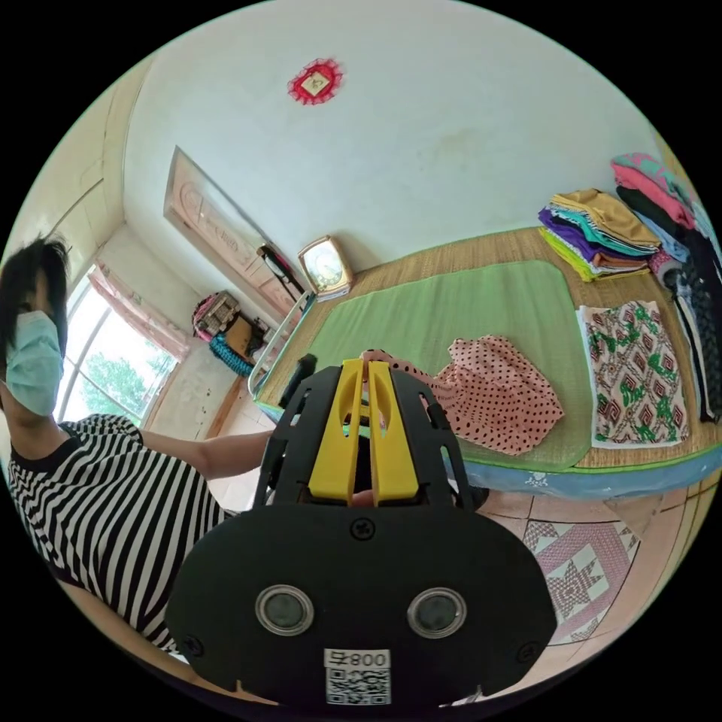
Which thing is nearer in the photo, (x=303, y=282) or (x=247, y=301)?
(x=303, y=282)

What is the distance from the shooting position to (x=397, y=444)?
7.3 cm

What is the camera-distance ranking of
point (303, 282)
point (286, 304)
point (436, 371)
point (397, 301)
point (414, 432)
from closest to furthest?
point (414, 432) < point (436, 371) < point (397, 301) < point (303, 282) < point (286, 304)

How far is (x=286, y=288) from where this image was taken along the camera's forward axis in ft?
5.246

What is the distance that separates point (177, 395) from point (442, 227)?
11.697 ft

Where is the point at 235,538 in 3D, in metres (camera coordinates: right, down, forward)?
(-0.033, 0.045, 0.038)

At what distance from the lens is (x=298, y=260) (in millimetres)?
1317

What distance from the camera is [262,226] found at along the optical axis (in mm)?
1207

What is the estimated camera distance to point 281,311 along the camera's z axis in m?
2.293

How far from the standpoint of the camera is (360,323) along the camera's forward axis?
95.1 cm

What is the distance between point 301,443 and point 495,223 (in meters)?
1.110

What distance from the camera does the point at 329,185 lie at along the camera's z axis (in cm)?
82.7

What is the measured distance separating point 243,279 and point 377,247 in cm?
166.2

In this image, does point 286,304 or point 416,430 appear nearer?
point 416,430

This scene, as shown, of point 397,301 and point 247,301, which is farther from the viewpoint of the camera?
point 247,301

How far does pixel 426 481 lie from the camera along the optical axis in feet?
0.199

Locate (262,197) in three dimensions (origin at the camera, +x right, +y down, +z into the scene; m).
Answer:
(-0.635, -1.055, 0.977)

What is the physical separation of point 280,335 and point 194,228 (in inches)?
63.21

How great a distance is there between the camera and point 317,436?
74 mm

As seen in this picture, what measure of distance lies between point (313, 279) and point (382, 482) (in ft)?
4.994

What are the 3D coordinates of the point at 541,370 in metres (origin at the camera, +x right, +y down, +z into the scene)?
(0.445, 0.010, 0.418)

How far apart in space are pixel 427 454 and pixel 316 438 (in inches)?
1.59

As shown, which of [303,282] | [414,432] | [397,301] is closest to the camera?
[414,432]
